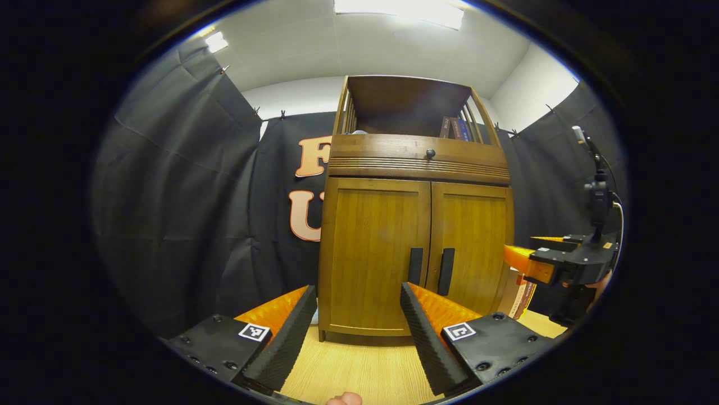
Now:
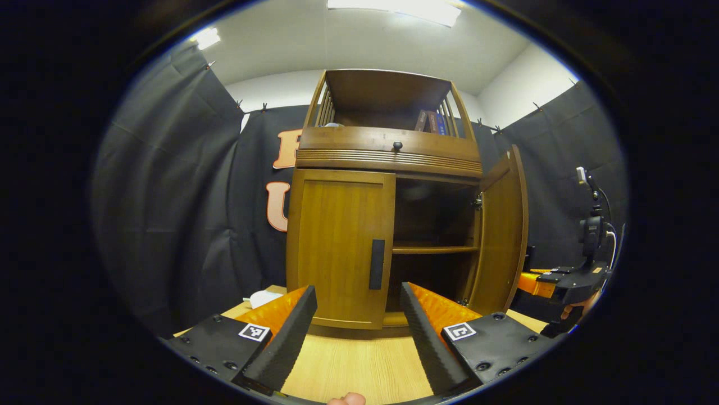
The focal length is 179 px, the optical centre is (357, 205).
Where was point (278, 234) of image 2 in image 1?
[302, 243]
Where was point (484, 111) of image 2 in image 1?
[499, 114]
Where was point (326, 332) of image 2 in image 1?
[357, 340]
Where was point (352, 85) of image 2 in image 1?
[374, 92]
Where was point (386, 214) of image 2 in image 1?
[422, 222]
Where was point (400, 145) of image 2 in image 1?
[432, 153]
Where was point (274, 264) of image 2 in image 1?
[298, 273]
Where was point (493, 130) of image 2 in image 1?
[510, 134]
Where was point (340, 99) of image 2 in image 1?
[362, 106]
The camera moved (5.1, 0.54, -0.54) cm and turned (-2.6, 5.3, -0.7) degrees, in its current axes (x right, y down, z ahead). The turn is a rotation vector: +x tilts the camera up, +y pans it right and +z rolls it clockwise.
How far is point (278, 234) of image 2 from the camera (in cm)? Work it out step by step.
Match in image 1: (302, 243)
Lens distortion: too large to triangulate
Depth by eye ≈ 97.4 cm
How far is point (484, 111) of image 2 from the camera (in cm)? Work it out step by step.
Match in image 1: (499, 114)
Lens distortion: too large to triangulate
Depth by eye ≈ 149.8 cm
